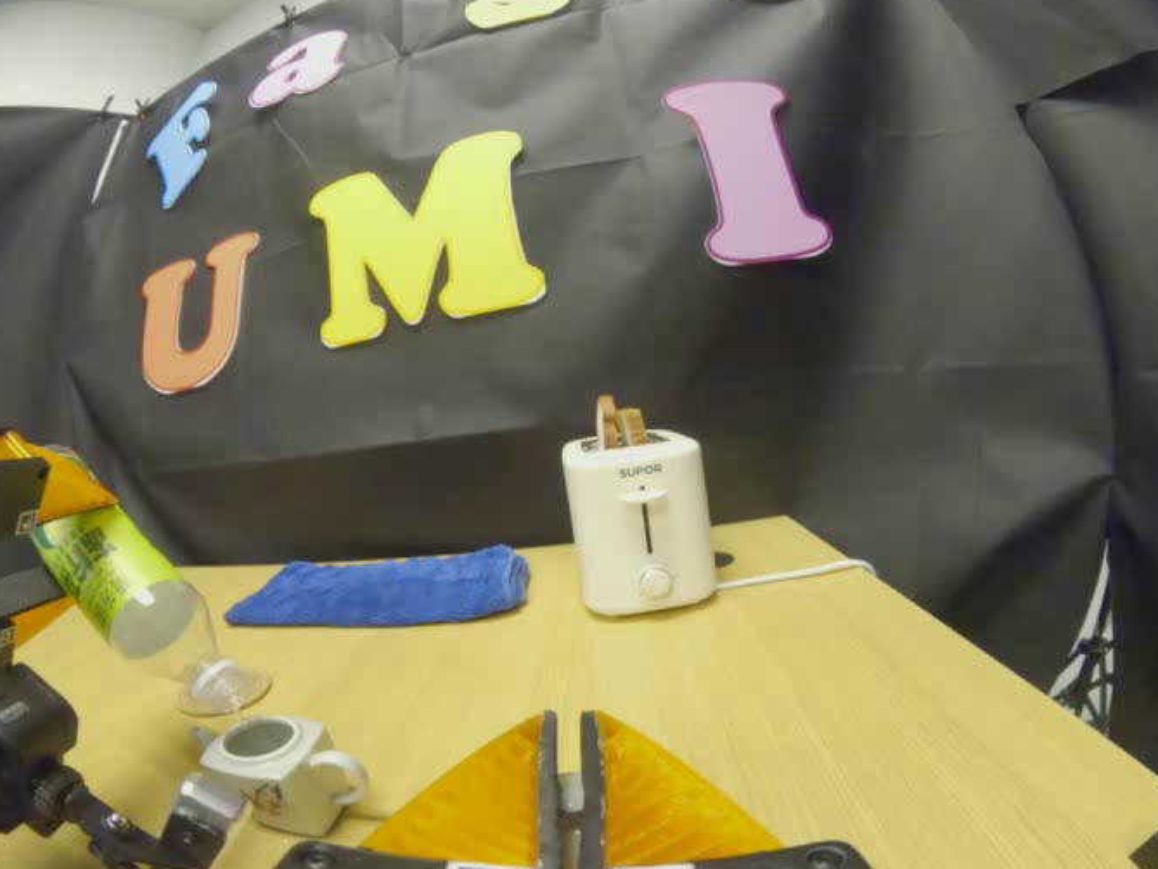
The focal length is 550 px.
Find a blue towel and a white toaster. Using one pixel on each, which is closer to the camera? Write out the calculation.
Blue towel: at (468, 585), depth ≈ 56.8 cm
White toaster: at (636, 490), depth ≈ 46.0 cm
Depths: 46.0 < 56.8
Closer to the camera: white toaster
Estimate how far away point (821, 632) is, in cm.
38.2
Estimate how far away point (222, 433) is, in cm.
78.8
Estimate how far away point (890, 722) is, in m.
0.249
